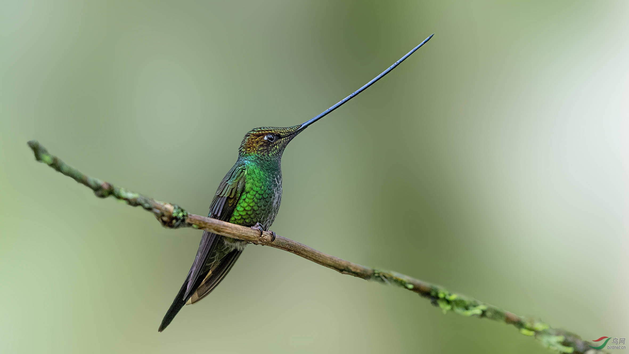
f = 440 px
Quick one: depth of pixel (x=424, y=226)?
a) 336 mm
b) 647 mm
a

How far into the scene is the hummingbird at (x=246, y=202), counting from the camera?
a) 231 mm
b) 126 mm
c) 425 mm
a

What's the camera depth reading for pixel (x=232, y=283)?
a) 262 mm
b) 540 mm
a

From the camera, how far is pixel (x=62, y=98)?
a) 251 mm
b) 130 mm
a

